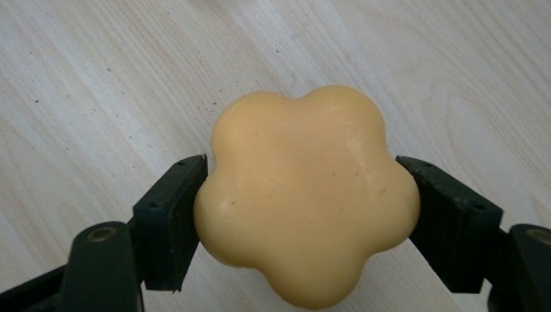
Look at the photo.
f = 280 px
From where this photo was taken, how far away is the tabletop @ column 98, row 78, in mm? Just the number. 143
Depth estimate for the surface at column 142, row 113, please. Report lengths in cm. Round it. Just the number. 14
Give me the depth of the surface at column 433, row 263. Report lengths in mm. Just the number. 77
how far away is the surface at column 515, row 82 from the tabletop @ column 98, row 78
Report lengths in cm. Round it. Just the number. 22
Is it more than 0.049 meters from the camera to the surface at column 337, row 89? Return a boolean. True
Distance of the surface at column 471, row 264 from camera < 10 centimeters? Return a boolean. True
